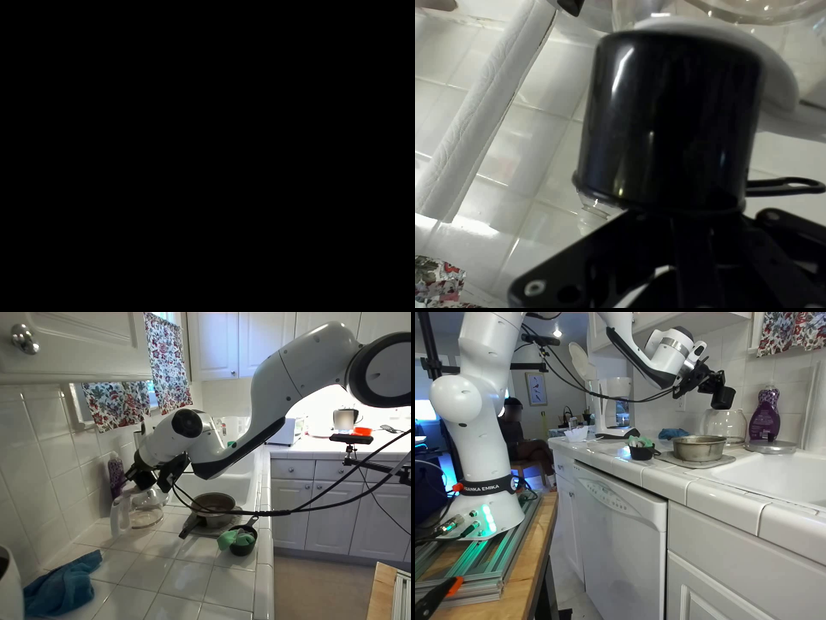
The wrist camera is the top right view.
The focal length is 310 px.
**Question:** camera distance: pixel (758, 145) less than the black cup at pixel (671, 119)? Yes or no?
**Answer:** No.

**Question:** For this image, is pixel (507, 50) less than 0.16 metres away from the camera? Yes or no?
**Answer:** No.

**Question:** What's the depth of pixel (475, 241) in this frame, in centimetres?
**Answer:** Its depth is about 37.6 centimetres.

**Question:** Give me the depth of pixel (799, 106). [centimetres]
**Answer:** Approximately 15.9 centimetres.

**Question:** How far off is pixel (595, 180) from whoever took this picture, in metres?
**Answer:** I'd say 0.112 metres.

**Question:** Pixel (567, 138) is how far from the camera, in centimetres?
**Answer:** About 39.0 centimetres from the camera.

